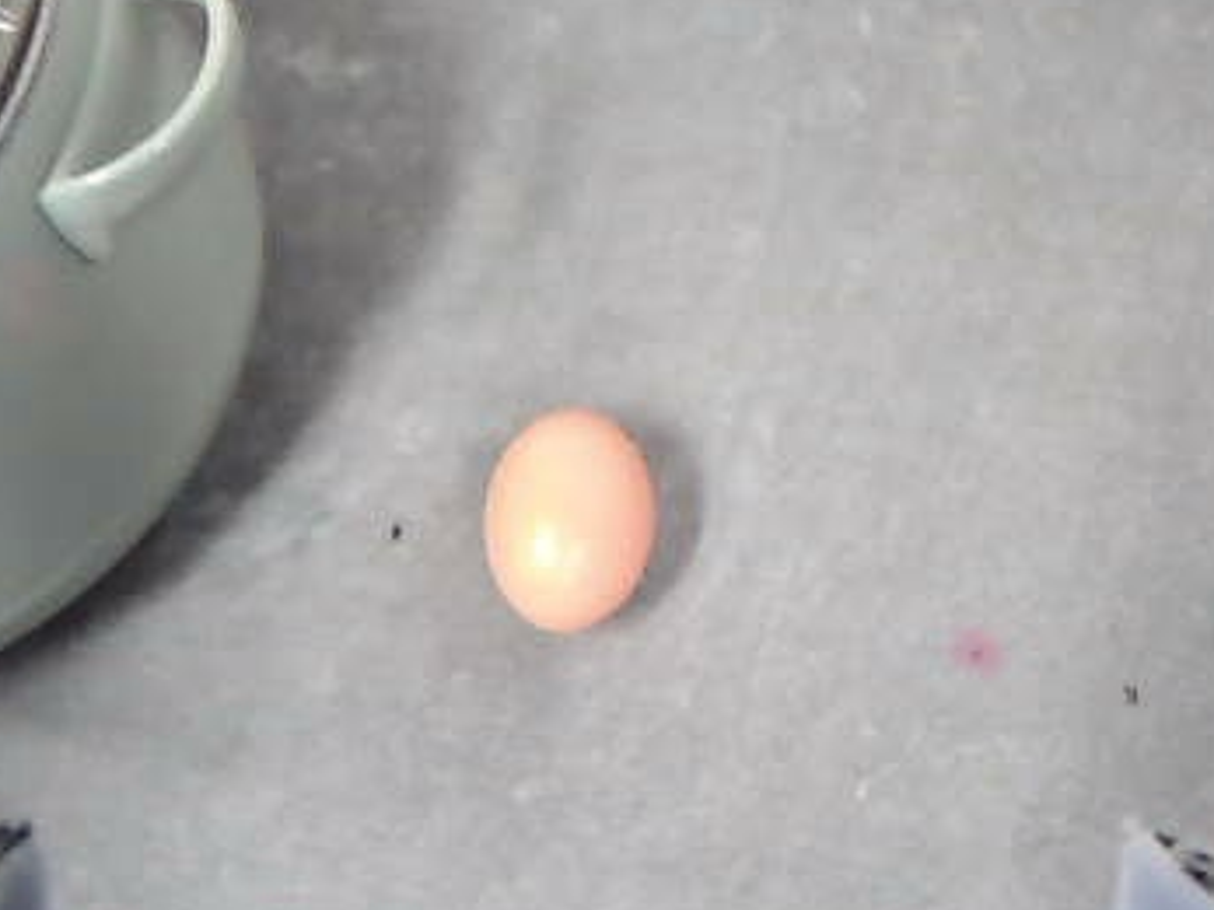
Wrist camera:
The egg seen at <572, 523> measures 0.04 metres across.
